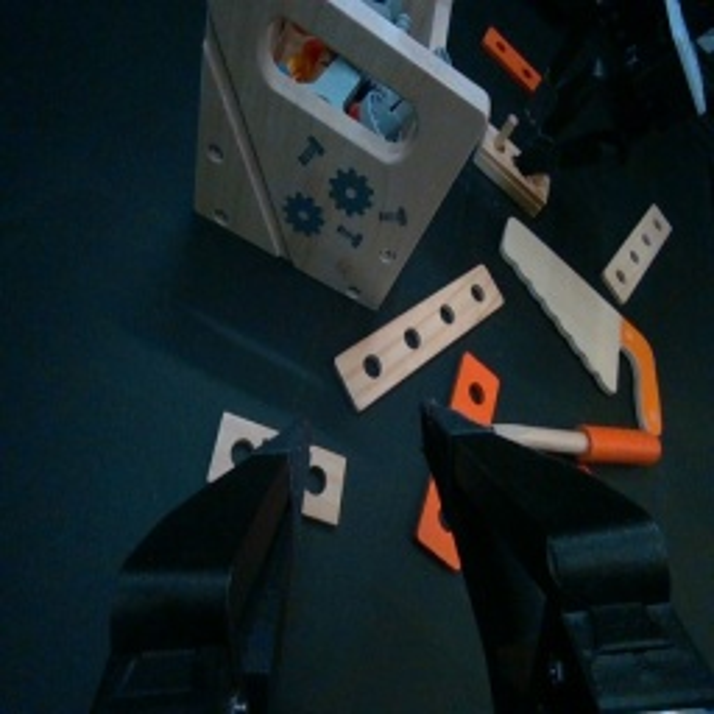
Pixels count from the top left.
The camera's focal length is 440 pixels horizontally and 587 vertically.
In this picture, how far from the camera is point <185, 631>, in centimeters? Approximately 6.9 cm.
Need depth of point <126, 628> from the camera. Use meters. I'd estimate 0.068 m.
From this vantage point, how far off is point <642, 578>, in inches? Roughly 2.8 in from the viewpoint.
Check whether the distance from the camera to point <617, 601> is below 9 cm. yes
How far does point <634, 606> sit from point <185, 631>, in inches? The distance is about 2.9 in.
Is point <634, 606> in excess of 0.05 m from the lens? yes
